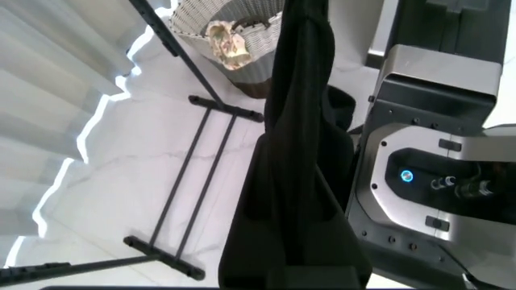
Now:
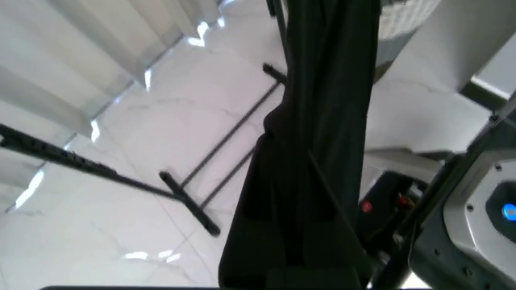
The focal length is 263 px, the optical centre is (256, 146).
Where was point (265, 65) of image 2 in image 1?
[190, 97]
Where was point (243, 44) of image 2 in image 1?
[163, 84]
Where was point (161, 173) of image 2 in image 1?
[126, 239]
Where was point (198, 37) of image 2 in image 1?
[120, 91]
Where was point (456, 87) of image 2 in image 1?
[361, 61]
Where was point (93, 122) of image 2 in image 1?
[36, 216]
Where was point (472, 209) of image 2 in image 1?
[376, 187]
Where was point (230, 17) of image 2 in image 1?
[143, 61]
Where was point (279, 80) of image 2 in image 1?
[209, 107]
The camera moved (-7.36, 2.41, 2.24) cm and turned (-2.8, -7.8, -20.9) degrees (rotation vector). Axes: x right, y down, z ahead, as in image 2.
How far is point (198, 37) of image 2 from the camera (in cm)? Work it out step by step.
In image 1: (120, 91)
Lens distortion: small
Corrected for the turn = (120, 91) rotated by (2.8, 7.8, 20.9) degrees = (189, 44)
Disparity in x = 189 − 198 = -9 px, too small to triangulate
Estimated depth ≈ 146.9 cm
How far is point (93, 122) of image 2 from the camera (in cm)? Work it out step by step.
In image 1: (36, 216)
Lens distortion: small
Corrected for the turn = (36, 216) rotated by (2.8, 7.8, 20.9) degrees = (84, 128)
Disparity in x = 84 − 93 = -9 px, too small to triangulate
Estimated depth ≈ 141.6 cm
